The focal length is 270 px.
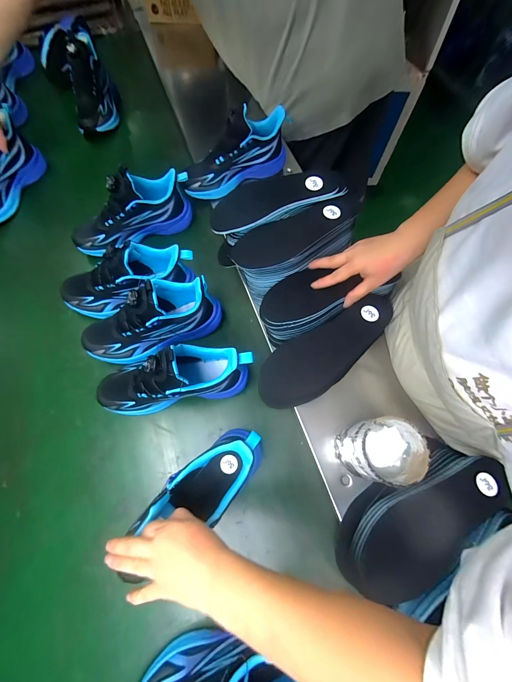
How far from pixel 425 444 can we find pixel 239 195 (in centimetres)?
44.4

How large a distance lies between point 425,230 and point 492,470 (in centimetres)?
33.6

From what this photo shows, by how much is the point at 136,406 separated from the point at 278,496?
0.284 meters

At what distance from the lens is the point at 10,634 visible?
39.4cm

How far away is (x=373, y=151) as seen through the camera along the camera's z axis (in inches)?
49.70

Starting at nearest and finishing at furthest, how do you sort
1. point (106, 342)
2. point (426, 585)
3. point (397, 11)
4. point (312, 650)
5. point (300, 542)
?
point (312, 650) < point (426, 585) < point (300, 542) < point (106, 342) < point (397, 11)

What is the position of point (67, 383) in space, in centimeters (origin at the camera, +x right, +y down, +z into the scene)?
(-35.3, 7.9, 51.0)

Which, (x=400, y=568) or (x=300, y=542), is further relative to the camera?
(x=300, y=542)

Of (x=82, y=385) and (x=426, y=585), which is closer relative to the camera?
(x=426, y=585)

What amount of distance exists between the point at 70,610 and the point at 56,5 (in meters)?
1.890

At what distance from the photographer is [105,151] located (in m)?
0.787

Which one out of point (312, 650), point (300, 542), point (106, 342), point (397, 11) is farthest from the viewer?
point (397, 11)

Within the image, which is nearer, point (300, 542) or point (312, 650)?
point (312, 650)

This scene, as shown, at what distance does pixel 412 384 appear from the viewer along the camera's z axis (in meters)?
0.422

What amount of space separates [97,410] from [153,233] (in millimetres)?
393

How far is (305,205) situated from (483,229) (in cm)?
27.3

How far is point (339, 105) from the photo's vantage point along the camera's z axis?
25.50 inches

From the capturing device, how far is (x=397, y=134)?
4.251 ft

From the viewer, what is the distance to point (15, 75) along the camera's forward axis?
0.877m

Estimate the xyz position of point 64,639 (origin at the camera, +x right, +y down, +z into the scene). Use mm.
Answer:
(-275, 429, 390)

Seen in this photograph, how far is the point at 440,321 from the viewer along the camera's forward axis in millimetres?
250

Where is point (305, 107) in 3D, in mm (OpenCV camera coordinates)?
(118, -558, 651)

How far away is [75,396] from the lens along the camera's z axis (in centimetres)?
50.5
